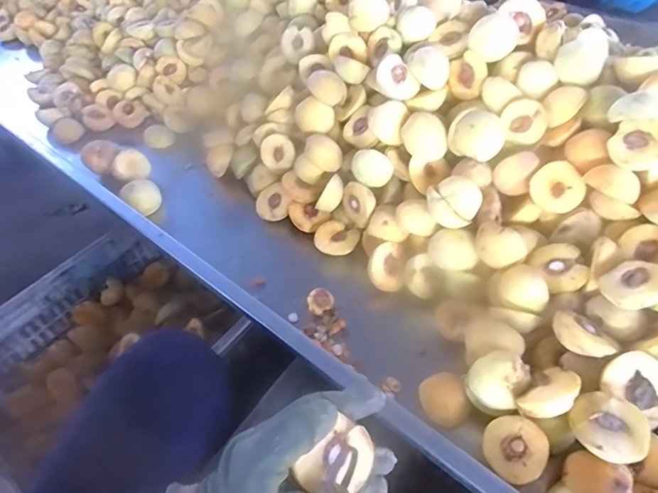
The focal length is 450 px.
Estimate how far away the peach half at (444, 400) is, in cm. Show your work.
Endpoints: (444, 371), (444, 427)
Real size ~ 6.1 cm
Apparent size = 427 - 371 = 56 px
Distance = focal length * real size / apparent size = 450 * 6.1 / 56 = 49.0 cm
